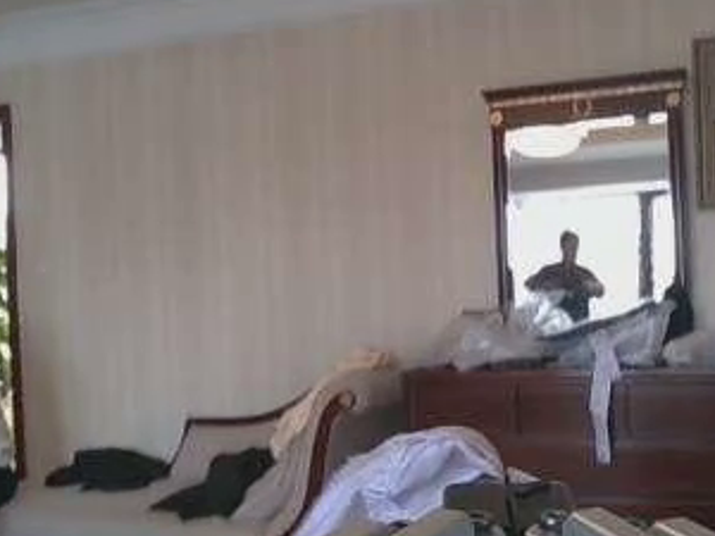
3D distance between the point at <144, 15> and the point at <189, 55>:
0.31 m
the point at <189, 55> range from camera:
4.20 m
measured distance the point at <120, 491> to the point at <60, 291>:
1.12 m
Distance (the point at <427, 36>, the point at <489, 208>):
0.73 m
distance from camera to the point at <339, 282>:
3.89 m
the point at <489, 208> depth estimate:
3.61 m
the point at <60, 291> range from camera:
4.50 m
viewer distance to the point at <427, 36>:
3.72 m
